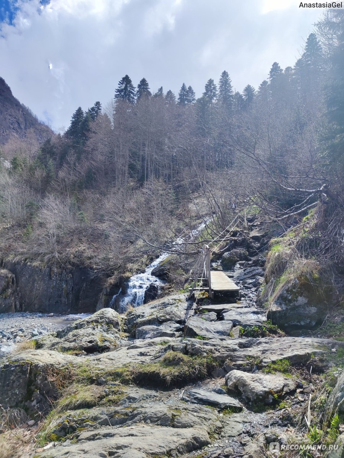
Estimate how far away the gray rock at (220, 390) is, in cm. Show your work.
Edge pixels: (213, 388), (226, 393)
Actual size: about 18.3 cm
Size in pixels = sqrt((226 - 213)^2 + (393 - 388)^2) = 14 px
Focal length: about 290 px
Depth = focal length * actual size / size in pixels = 290 * 18.3 / 14 = 379.1 cm
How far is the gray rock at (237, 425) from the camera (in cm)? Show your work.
Edge pixels: (225, 421), (251, 421)
Actual size: about 27.8 cm
Size in pixels = 251 - 225 = 26 px
Depth = focal length * actual size / size in pixels = 290 * 27.8 / 26 = 310.1 cm
